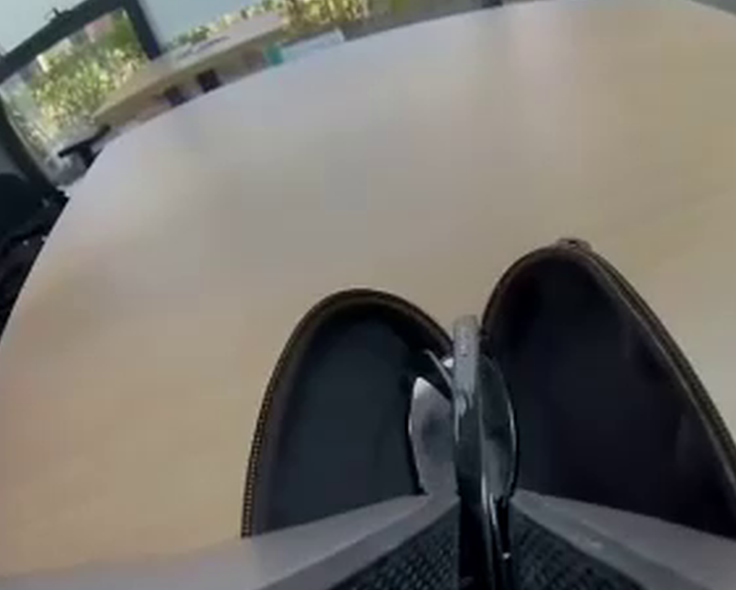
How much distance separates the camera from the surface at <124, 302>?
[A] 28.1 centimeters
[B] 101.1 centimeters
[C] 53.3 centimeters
A
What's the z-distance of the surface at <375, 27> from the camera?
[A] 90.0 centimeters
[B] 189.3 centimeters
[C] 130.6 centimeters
B
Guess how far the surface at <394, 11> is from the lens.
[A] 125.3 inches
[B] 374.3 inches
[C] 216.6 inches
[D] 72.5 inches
D
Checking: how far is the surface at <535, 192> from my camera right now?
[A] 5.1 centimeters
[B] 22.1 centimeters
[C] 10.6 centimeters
B
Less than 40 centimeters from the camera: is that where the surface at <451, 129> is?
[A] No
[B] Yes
B
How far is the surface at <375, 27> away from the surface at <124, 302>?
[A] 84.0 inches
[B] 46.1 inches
A
